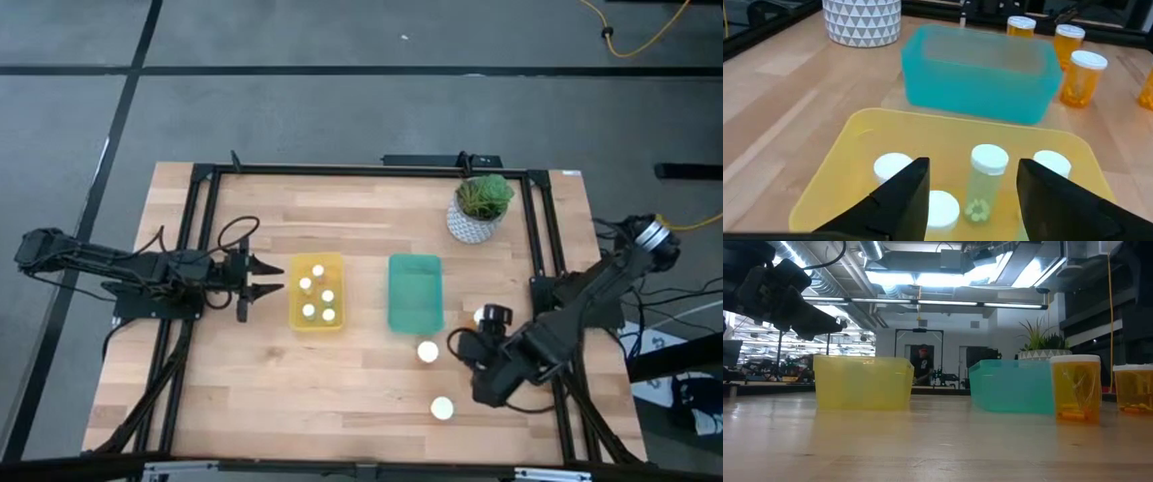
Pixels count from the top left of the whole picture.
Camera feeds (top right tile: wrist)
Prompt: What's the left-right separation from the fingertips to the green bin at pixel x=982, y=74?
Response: Right: 0.030 m.

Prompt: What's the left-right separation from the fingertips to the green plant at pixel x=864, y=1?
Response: Left: 0.139 m.

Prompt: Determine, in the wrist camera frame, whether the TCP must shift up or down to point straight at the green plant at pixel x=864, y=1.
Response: Up.

